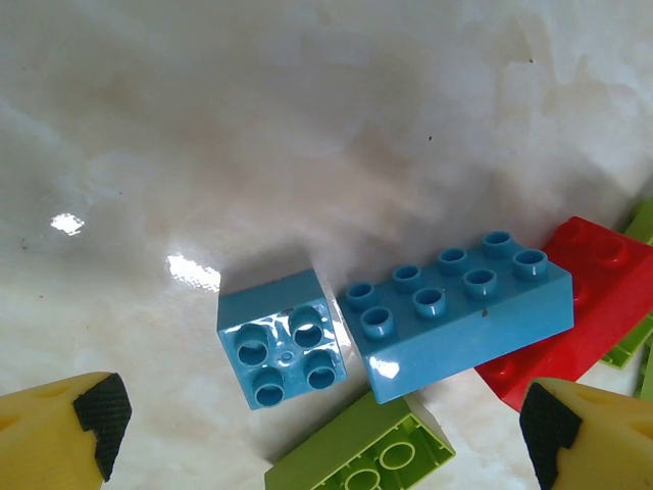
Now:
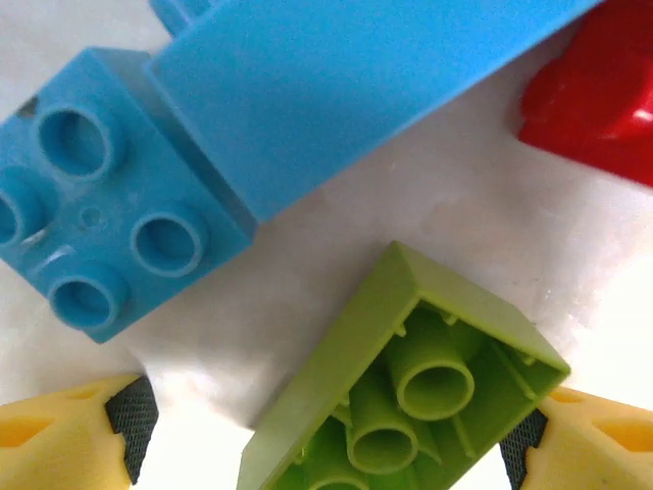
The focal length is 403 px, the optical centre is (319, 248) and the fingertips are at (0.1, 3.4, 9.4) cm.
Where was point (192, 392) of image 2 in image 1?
[246, 433]
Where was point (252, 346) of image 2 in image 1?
[294, 411]
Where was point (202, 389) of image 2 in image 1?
[251, 432]
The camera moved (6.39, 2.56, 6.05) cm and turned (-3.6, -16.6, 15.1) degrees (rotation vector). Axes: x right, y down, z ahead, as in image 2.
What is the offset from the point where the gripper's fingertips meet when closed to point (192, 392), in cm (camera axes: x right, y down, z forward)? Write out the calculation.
Match in image 1: (246, 433)
Lens distortion: small
Corrected for the turn = (246, 433) rotated by (3.6, 16.6, -15.1) degrees = (409, 401)
Disparity in x = 409 − 192 = 217 px
Pixels from centre = 409 − 319 = 90 px
Depth = (focal length × move right − pixels from centre × move ahead) ÷ disparity = (403 × 6.39 − 90 × 6.05) ÷ 217 = (2575.17 − 544.5) ÷ 217 = 2030.67 ÷ 217 = 9.4 cm
Right of the camera = (x − centre x) × depth ÷ focal length = (192 − 319) × 9.4 ÷ 403 = -3.0 cm
Down from the camera = (y − centre y) × depth ÷ focal length = (392 − 248) × 9.4 ÷ 403 = 3.4 cm
Offset = (right, down, depth) − fingertips = (-3.0, 3.4, 9.4) − (0.1, 3.4, 9.4) = (-3.1, 0.0, 0.0) cm
If I closed now, would that point be between the fingertips? maybe
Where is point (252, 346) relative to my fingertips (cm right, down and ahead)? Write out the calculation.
Match in image 1: (294, 411)
Lens distortion: small
Corrected for the turn = (294, 411) rotated by (3.6, 16.6, -15.1) degrees = (452, 373)
Disparity in x = 452 − 252 = 200 px
Pixels from centre = 452 − 319 = 133 px
Depth = (focal length × move right − pixels from centre × move ahead) ÷ disparity = (403 × 6.39 − 133 × 6.05) ÷ 200 = (2575.17 − 804.65) ÷ 200 = 1770.52 ÷ 200 = 8.9 cm
Right of the camera = (x − centre x) × depth ÷ focal length = (252 − 319) × 8.9 ÷ 403 = -1.5 cm
Down from the camera = (y − centre y) × depth ÷ focal length = (346 − 248) × 8.9 ÷ 403 = 2.2 cm
Offset = (right, down, depth) − fingertips = (-1.5, 2.2, 8.9) − (0.1, 3.4, 9.4) = (-1.6, -1.2, -0.5) cm
If I closed now, would that point be between the fingertips? maybe
